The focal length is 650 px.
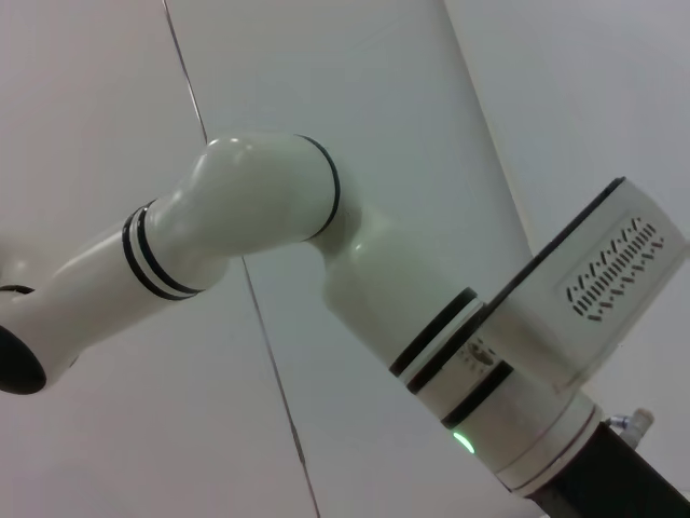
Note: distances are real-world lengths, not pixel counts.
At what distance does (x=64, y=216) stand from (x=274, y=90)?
303 millimetres

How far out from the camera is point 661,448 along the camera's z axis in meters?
0.778

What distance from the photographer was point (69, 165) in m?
0.770

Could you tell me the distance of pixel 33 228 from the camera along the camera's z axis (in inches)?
29.50

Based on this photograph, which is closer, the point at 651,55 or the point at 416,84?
the point at 651,55

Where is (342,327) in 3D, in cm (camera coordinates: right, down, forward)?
(-1.3, 8.5, 82.8)

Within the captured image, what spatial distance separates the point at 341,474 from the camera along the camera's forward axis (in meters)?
0.791

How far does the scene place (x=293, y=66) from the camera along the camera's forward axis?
2.844 ft

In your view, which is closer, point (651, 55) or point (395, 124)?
point (651, 55)

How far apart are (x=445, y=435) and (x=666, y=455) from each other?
0.257 m

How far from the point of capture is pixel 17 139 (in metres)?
0.760

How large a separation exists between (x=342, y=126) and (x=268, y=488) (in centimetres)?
46.5

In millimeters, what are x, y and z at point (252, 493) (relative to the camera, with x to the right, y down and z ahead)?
(-115, 269, 759)

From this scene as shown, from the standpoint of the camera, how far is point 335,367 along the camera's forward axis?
81.4 centimetres

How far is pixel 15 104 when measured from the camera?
0.765 m

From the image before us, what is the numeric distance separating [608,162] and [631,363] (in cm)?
24.3

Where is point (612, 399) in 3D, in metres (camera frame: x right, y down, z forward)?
(0.333, 0.178, 0.842)

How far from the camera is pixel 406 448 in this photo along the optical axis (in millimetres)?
819

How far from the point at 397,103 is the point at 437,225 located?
17.8 centimetres

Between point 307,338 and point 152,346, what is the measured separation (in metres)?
0.183

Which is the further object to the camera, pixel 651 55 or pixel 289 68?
pixel 289 68
